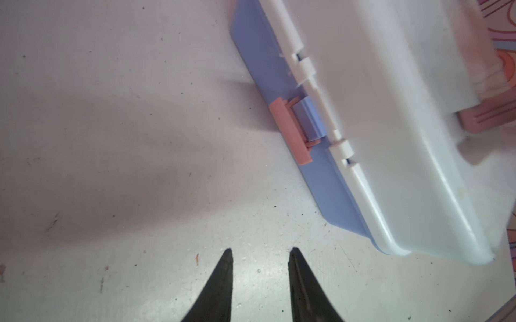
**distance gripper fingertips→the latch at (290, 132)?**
8.0 centimetres

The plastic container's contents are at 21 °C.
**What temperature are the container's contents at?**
The contents are at 21 °C.

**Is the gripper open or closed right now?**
It's open.

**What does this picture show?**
A wrist-camera view of a blue plastic container with a whitish lid on a pale surface, with dark gripper fingers at the bottom.

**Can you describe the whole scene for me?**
A plastic container with a whitish lid and a blue body sits on a pale, lightly marked surface, with a pink and blue latch on its side. Some reddish-pink items are partly visible at the right edge. Two dark gripper fingers poke in from the bottom.

